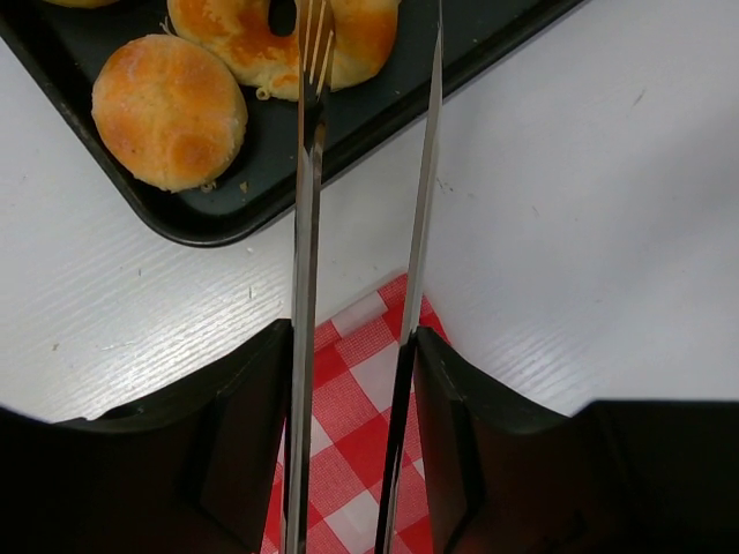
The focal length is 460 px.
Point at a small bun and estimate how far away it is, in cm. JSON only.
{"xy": [168, 100], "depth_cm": 19.2}
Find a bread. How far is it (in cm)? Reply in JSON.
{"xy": [232, 28], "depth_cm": 20.5}
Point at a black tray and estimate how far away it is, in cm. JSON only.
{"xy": [62, 45], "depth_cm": 21.9}
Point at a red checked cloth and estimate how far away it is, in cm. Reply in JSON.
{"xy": [358, 341], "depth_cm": 22.8}
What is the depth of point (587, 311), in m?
0.253
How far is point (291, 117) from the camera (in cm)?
23.2
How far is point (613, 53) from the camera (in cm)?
24.6
